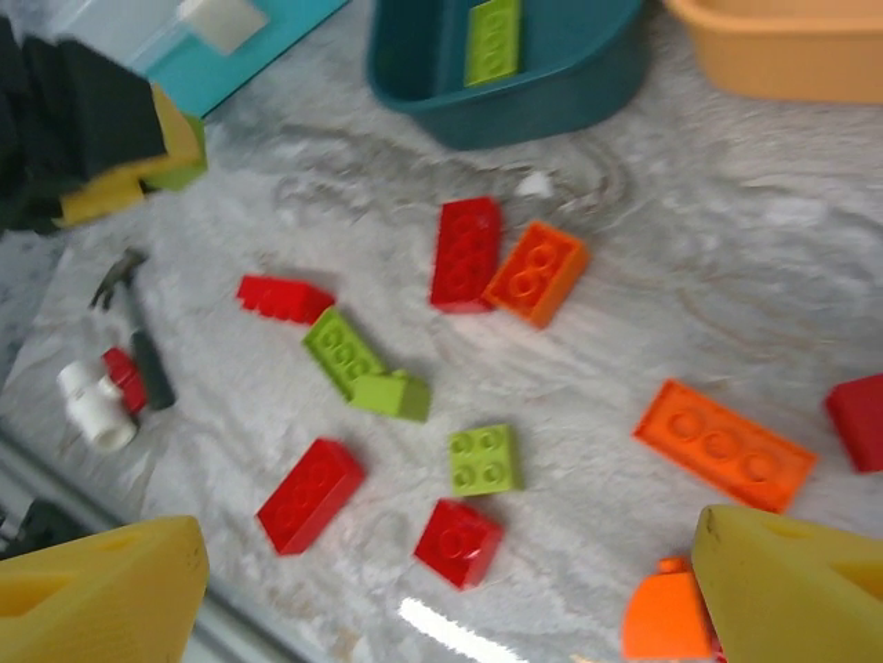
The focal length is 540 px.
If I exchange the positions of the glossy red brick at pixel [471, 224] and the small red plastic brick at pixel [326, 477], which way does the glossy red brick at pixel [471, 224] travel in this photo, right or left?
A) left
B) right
A) left
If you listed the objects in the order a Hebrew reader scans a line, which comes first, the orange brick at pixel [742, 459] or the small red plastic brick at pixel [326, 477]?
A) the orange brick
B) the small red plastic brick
A) the orange brick
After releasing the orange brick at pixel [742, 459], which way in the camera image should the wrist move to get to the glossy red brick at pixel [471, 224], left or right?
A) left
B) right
A) left
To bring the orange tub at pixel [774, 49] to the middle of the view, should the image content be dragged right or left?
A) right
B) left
B) left
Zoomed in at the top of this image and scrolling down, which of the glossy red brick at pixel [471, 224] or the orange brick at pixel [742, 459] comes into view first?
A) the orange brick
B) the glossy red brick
B) the glossy red brick
